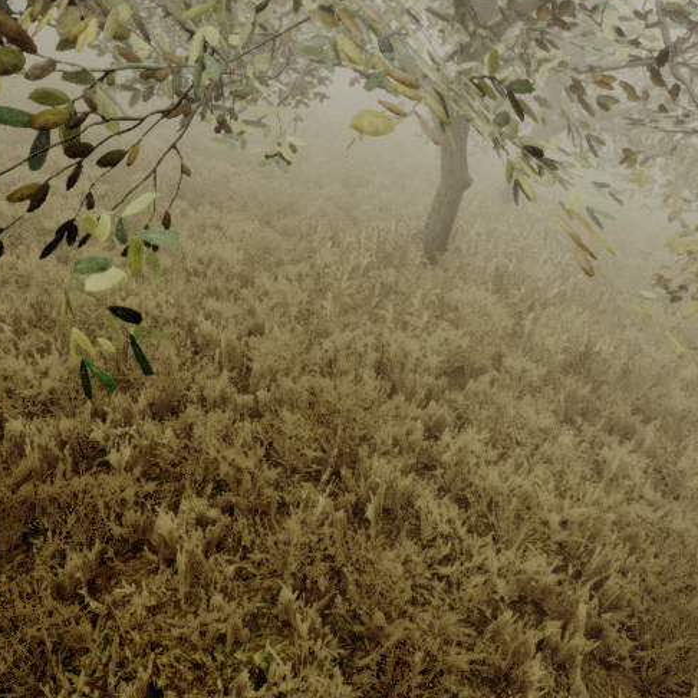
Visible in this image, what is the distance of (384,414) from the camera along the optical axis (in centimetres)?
411

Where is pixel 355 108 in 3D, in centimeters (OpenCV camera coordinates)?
(43, -1558, 2831)

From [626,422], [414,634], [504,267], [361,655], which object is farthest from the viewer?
[504,267]

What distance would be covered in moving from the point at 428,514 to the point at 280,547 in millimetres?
1028

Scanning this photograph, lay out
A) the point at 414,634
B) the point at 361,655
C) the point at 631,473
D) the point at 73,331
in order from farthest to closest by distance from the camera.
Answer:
1. the point at 631,473
2. the point at 361,655
3. the point at 414,634
4. the point at 73,331

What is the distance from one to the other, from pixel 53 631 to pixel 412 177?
41.3 ft

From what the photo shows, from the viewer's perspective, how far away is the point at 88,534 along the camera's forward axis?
2.89m

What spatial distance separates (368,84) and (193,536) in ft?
8.75

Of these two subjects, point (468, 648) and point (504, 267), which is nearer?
point (468, 648)

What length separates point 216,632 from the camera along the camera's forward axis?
250cm

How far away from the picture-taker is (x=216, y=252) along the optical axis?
18.5ft

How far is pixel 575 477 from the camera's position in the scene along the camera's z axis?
3816 mm

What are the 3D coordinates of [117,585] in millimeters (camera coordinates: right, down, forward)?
(-1347, 1357, 2828)

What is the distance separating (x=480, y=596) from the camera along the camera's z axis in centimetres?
290

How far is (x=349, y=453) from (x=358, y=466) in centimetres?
20

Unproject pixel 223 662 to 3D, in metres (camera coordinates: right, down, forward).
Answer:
(-0.66, 1.65, 2.61)

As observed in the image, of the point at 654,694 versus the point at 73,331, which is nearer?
the point at 73,331

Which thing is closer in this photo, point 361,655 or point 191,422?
point 361,655

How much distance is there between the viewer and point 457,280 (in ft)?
19.2

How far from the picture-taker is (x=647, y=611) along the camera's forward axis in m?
3.05

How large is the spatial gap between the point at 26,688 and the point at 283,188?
806 cm

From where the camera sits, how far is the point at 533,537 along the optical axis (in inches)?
131

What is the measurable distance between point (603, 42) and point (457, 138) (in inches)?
242
